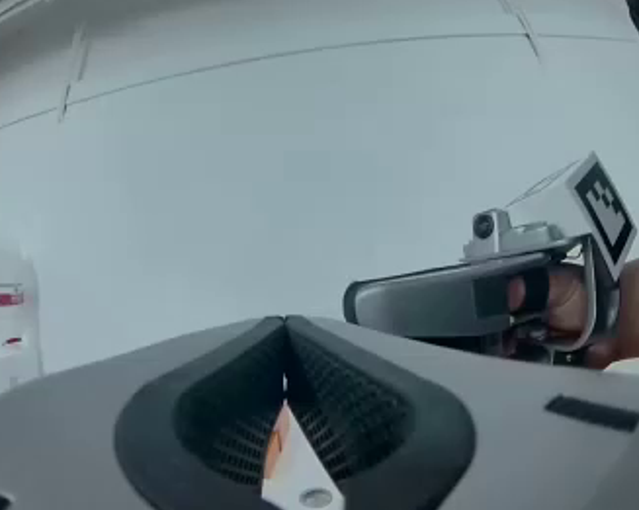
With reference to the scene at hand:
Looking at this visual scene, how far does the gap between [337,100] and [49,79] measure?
5.766 ft

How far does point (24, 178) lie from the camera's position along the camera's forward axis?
3.720 feet

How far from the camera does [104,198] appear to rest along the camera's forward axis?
1097 millimetres

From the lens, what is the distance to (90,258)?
1.105m

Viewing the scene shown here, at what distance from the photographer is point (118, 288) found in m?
1.097

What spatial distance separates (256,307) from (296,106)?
30.66 inches

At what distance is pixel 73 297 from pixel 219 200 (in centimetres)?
86.0

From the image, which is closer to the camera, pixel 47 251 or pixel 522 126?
pixel 522 126

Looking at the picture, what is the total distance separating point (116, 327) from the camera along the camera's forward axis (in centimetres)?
110.0

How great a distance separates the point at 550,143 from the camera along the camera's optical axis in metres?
0.981

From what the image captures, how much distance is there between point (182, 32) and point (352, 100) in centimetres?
94.3

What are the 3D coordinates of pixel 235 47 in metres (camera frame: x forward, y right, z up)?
(1.054, -0.364, 0.908)

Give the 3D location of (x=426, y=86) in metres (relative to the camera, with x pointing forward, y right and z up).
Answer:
(1.011, 0.443, 0.637)

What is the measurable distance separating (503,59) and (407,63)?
0.442m

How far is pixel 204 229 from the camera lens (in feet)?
3.508

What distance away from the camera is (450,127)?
100.9 cm

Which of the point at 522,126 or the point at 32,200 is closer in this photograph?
the point at 522,126

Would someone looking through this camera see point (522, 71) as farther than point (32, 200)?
No

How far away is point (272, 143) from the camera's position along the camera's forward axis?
1.049 m

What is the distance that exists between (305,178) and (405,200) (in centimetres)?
36.5

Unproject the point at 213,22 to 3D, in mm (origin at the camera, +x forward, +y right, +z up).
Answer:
(1061, -495, 1097)
